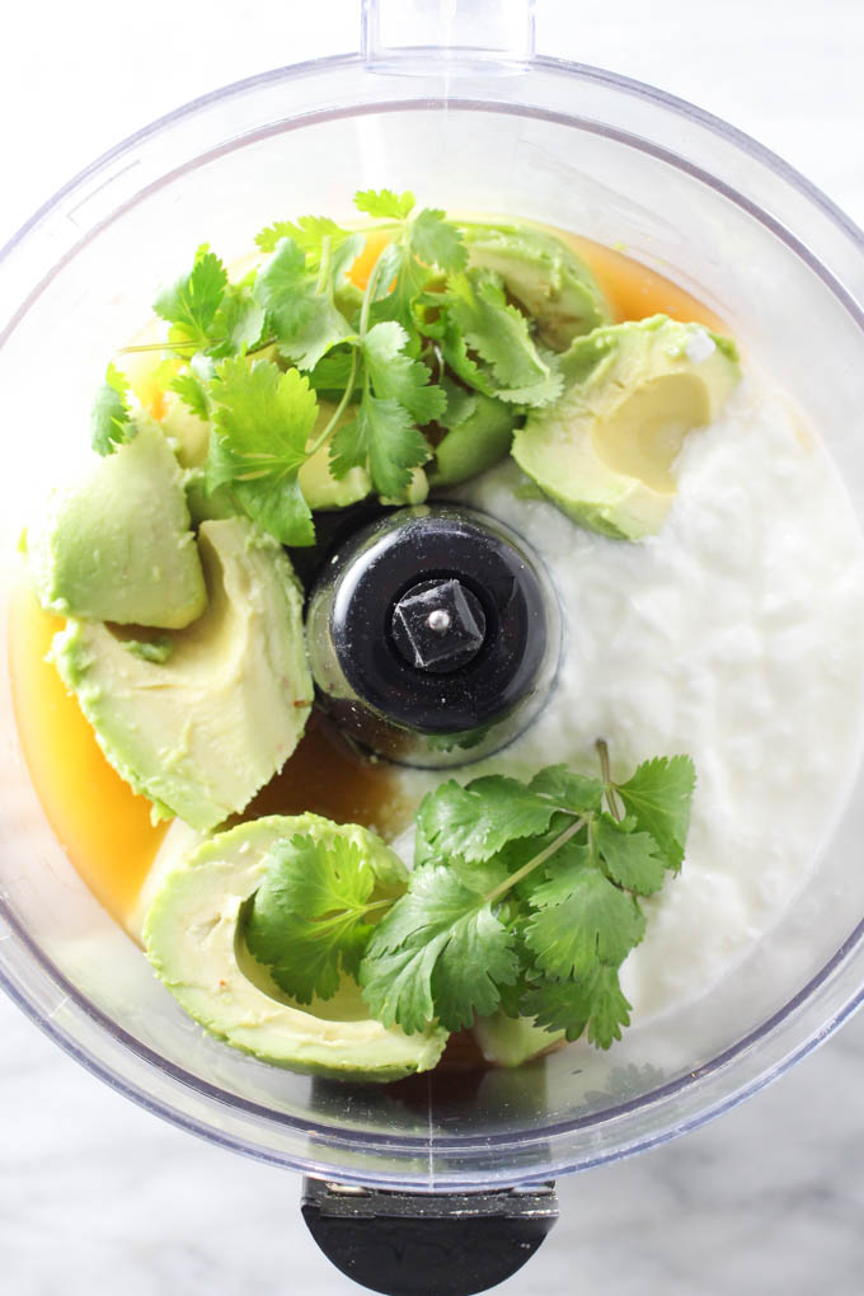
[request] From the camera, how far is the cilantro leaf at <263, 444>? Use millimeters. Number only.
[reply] 488
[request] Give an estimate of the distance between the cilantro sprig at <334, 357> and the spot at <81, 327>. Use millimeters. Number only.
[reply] 96
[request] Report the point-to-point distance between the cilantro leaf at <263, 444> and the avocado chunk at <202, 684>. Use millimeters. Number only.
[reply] 65
